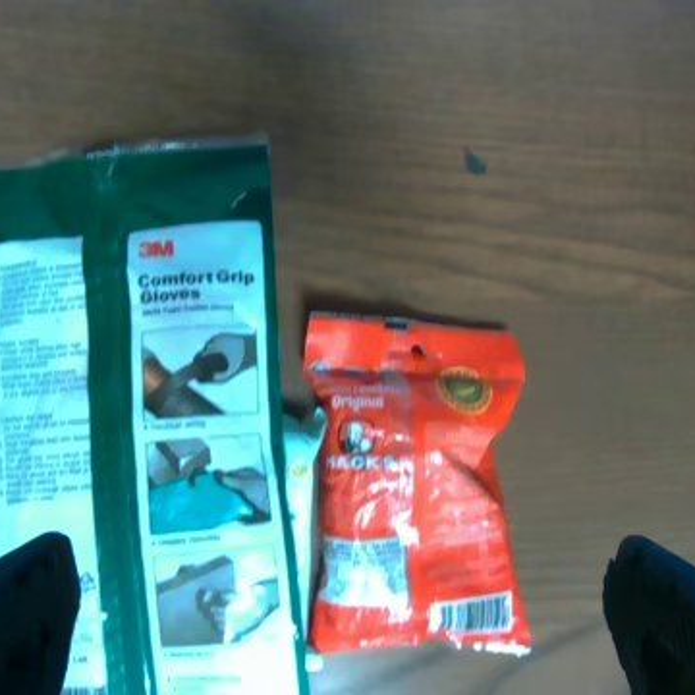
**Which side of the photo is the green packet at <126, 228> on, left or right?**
Left

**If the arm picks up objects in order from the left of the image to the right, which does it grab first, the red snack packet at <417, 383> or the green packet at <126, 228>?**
The green packet

